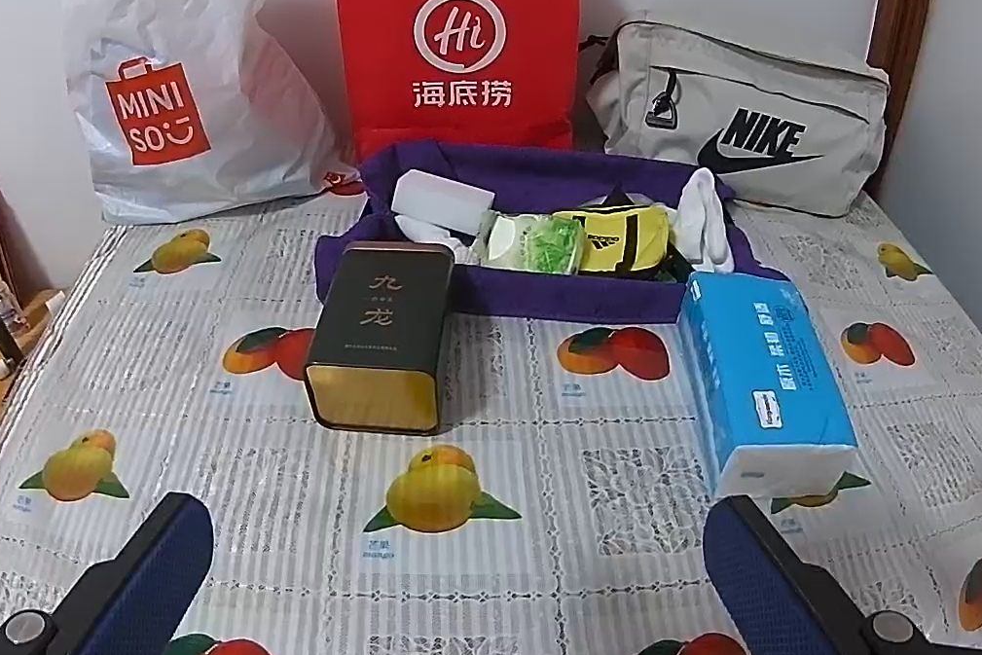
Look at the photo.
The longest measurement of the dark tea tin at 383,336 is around 131 millimetres.
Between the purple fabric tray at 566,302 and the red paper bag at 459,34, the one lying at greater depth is the red paper bag.
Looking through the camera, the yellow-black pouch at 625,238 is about 475 millimetres away.
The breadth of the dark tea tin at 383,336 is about 78 millimetres.
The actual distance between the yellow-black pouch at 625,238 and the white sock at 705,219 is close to 71 millimetres.
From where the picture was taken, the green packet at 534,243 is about 459 millimetres away.
